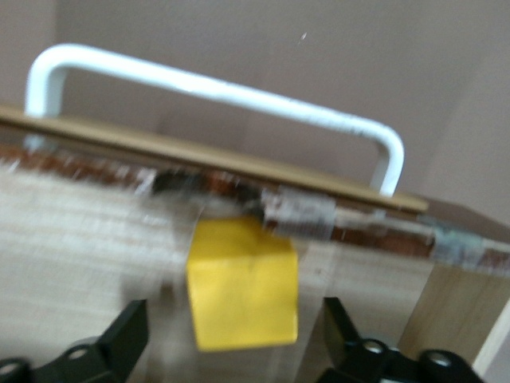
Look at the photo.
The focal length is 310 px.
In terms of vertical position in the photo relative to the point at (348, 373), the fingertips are further up.
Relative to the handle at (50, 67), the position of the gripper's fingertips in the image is lower.
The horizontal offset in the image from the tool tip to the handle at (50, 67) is 72 millimeters left.
